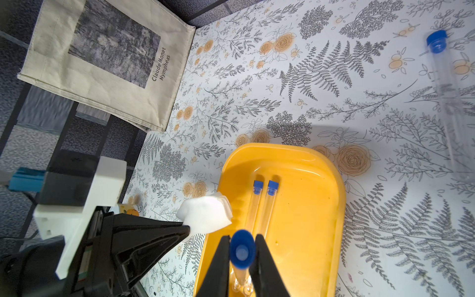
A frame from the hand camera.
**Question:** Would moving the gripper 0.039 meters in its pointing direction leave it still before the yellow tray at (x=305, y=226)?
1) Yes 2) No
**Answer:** 1

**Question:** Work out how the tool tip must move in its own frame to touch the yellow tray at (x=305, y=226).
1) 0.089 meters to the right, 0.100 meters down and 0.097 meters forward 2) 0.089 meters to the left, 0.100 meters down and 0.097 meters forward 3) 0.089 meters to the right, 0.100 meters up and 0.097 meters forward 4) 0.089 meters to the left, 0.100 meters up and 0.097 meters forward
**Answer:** 1

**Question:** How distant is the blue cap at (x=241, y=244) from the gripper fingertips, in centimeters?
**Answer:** 0.9 centimeters.

